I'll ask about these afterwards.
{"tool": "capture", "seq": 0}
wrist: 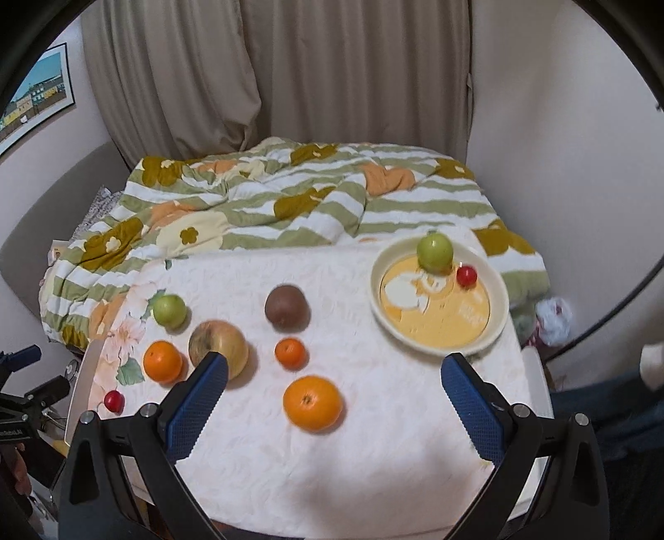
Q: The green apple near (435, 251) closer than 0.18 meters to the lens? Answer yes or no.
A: no
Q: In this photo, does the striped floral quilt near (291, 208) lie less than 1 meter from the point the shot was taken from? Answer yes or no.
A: yes
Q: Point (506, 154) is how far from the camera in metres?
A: 0.791 meters
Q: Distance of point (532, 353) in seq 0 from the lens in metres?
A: 0.234 meters
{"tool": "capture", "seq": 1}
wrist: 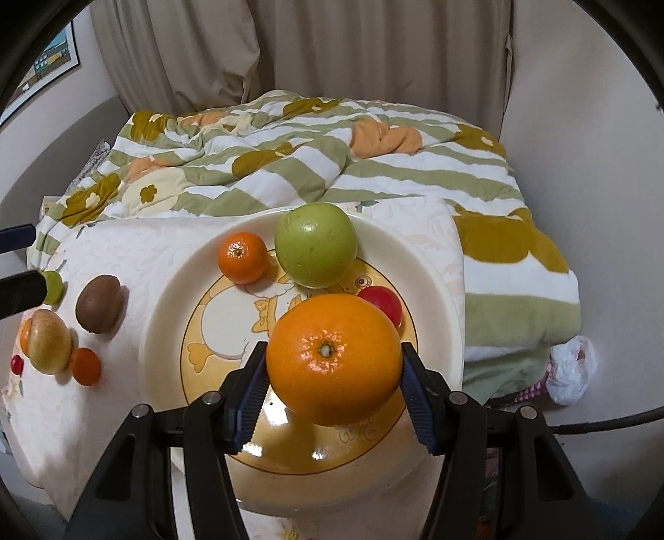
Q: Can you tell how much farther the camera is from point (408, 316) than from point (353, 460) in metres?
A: 0.045 meters
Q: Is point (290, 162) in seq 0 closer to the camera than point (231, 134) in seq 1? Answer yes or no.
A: no
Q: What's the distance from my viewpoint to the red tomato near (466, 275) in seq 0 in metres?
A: 0.330 meters
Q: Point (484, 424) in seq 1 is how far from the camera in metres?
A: 0.058 meters
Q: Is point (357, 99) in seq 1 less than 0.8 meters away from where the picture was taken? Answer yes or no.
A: no
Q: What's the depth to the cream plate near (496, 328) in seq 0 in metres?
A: 0.266 meters
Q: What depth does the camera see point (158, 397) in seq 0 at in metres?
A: 0.260 meters
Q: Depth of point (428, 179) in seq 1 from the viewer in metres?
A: 0.552 meters
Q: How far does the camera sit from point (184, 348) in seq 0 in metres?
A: 0.310 meters
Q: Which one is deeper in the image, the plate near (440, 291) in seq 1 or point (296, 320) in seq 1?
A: the plate near (440, 291) in seq 1
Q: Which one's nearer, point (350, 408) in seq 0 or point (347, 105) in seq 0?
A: point (350, 408) in seq 0
